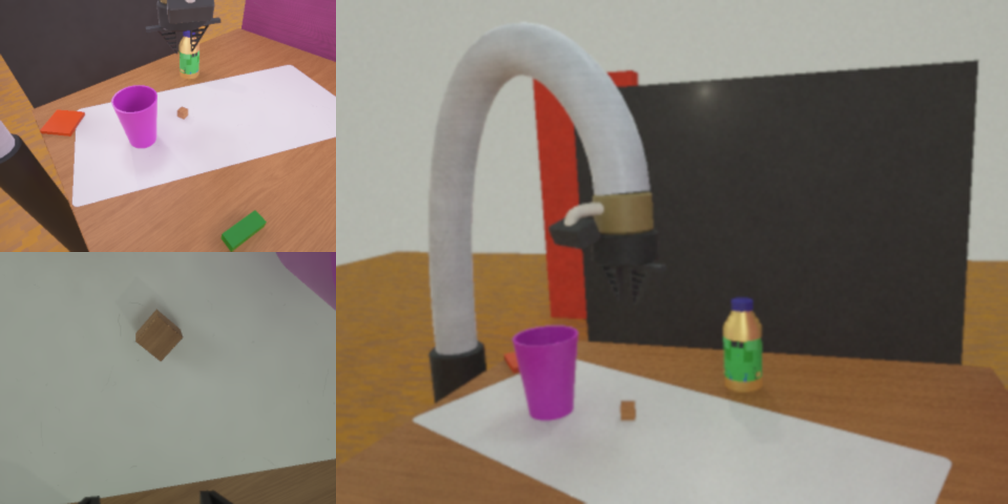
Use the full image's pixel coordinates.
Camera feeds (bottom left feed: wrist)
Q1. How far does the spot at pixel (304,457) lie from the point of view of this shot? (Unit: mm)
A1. That's 281 millimetres.

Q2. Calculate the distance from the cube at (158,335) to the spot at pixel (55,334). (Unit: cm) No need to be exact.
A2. Around 6 centimetres.

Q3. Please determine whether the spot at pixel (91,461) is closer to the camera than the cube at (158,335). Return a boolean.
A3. False

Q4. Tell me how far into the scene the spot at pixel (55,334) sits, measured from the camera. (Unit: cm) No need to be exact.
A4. It's roughly 24 centimetres from the lens.

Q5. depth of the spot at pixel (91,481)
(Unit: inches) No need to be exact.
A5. Depth: 11 inches.

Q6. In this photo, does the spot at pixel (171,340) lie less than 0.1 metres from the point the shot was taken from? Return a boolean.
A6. False

